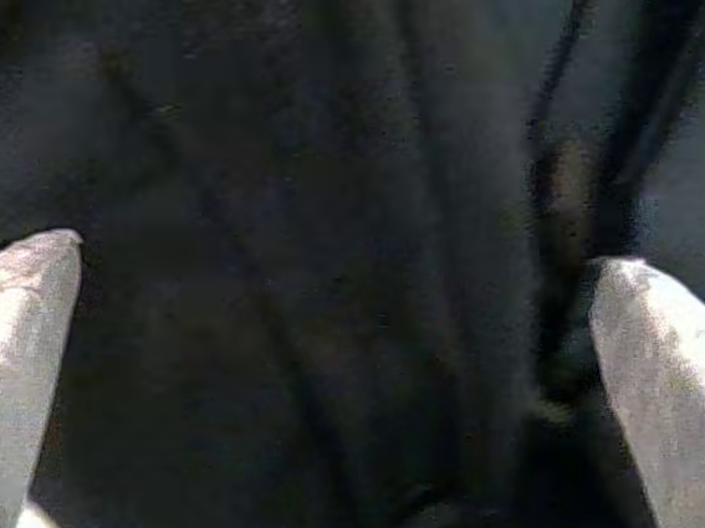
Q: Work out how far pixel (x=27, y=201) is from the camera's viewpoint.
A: around 9.3 centimeters
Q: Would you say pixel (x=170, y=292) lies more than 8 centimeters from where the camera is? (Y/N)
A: Y
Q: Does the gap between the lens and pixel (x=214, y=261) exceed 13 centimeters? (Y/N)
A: N
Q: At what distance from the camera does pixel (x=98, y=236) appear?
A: around 9.7 centimeters
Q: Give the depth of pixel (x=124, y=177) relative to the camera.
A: around 9.3 centimeters
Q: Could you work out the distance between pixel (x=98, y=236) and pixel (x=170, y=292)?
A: around 1.1 centimeters
